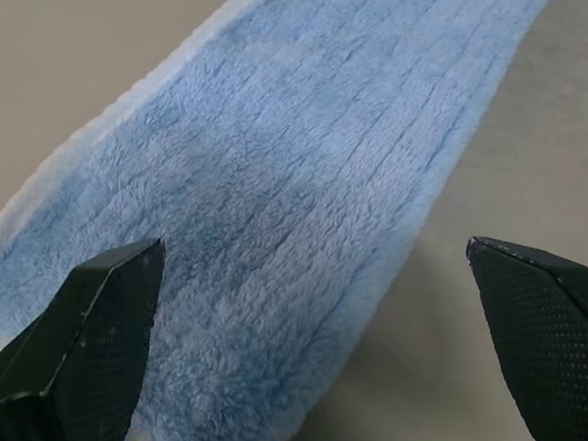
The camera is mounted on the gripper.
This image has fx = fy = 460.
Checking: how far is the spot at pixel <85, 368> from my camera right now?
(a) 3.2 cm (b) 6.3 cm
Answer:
b
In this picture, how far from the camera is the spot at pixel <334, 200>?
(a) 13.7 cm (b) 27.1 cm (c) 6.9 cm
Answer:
a
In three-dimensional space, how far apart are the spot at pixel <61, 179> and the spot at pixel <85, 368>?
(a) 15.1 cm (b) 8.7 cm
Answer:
b
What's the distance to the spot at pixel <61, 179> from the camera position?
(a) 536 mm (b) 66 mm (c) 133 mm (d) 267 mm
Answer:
c
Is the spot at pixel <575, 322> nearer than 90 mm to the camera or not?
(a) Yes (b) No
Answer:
a
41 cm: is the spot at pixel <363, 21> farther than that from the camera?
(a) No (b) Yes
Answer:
a
